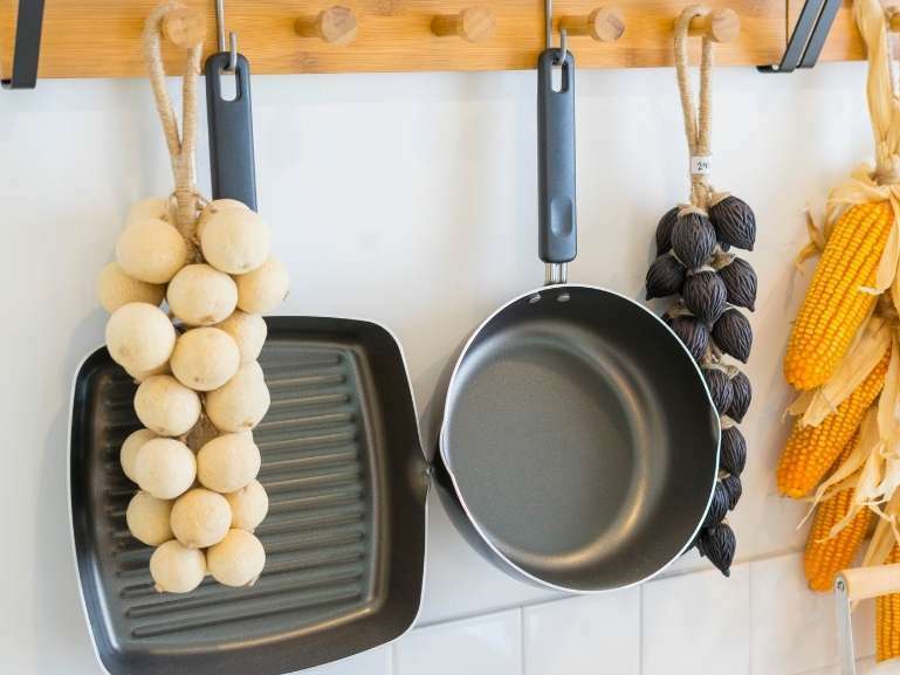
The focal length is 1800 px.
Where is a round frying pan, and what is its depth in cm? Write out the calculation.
Pixel: (576, 410)
Opposite edges: (543, 54), (595, 587)
Size in the image = √((595 - 543)² + (587 - 54)²) = 536 px
Actual size ≈ 38.5 cm
Distance from the camera = focal length · actual size / size in the image = 1800 · 38.5 / 536 = 129.3 cm
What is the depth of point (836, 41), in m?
1.347
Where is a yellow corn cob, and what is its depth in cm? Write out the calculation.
Pixel: (838, 295)
Opposite edges: (798, 388), (876, 204)
Size in the image = √((876 - 798)² + (388 - 204)²) = 200 px
Actual size ≈ 14.6 cm
Distance from the camera = focal length · actual size / size in the image = 1800 · 14.6 / 200 = 131.4 cm
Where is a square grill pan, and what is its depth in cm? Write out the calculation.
Pixel: (304, 531)
Opposite edges: (97, 651), (413, 401)
Size in the image = √((413 - 97)² + (651 - 401)²) = 403 px
Actual size ≈ 26.9 cm
Distance from the camera = focal length · actual size / size in the image = 1800 · 26.9 / 403 = 120.1 cm
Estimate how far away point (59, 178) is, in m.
1.140
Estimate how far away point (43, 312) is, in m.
1.146
